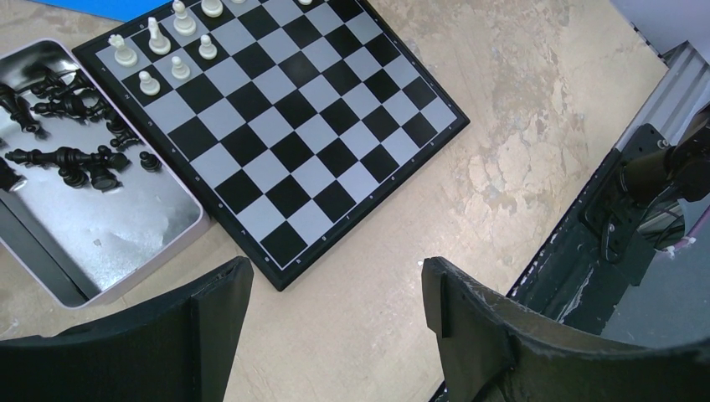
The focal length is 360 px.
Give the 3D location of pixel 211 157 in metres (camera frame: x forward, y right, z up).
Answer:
(0.327, -0.136, 0.043)

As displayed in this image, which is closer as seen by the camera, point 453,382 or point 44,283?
point 453,382

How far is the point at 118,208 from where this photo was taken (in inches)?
12.19

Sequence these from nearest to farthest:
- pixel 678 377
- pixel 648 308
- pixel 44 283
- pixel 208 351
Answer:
pixel 678 377, pixel 208 351, pixel 44 283, pixel 648 308

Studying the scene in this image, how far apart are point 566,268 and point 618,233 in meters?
0.089

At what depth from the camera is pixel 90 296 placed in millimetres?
290

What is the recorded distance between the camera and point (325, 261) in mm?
352

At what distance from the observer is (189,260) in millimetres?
319

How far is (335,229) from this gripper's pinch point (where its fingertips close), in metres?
0.196

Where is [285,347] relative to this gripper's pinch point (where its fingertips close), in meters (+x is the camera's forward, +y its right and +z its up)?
(0.177, -0.061, -0.104)

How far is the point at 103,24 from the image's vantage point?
1.120 feet

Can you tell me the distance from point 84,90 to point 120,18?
0.276 ft

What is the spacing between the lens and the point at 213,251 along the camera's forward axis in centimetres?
32.6

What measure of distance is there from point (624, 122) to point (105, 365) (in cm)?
62.8

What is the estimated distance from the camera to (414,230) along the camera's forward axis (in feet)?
1.260

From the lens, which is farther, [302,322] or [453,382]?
[302,322]

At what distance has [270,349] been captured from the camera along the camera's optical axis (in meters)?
0.322

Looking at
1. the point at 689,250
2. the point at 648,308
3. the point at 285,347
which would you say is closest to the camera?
the point at 285,347

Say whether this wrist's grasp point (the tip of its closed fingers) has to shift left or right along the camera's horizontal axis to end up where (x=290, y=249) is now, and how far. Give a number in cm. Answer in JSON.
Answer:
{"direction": "left", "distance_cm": 5.6}

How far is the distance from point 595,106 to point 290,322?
49.3 centimetres

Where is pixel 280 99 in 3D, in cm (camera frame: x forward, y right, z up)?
(35.6, -7.9, 10.4)

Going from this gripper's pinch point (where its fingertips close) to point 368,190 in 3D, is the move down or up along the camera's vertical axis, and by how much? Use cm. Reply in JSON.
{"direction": "up", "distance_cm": 3.9}

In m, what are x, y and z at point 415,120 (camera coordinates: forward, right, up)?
(0.394, 0.060, 0.092)

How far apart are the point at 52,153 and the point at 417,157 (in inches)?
12.91

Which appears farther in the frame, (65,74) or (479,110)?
(479,110)

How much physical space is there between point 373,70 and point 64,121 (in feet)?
0.968

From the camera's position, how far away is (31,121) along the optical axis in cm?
29.8
